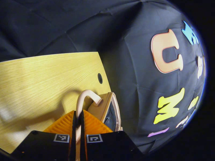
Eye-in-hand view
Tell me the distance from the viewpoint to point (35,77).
About 3.5in.
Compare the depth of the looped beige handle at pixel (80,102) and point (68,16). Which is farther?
Point (68,16).
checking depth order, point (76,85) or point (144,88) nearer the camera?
Point (76,85).
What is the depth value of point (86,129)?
About 3.4in.
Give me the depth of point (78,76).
About 7.9in.
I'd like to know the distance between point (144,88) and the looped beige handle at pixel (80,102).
About 18.6in.
